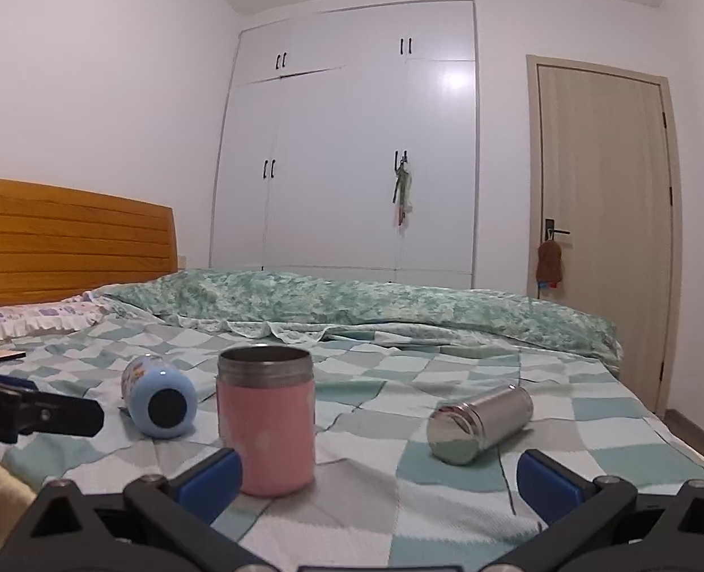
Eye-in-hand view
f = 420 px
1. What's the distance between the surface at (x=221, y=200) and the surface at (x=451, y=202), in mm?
1512 millimetres
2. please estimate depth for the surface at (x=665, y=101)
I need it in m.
1.837 metres
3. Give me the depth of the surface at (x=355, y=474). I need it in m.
0.331 metres
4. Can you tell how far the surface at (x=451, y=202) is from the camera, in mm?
2258 millimetres
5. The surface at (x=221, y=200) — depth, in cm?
274.4 centimetres
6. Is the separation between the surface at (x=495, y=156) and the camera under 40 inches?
No
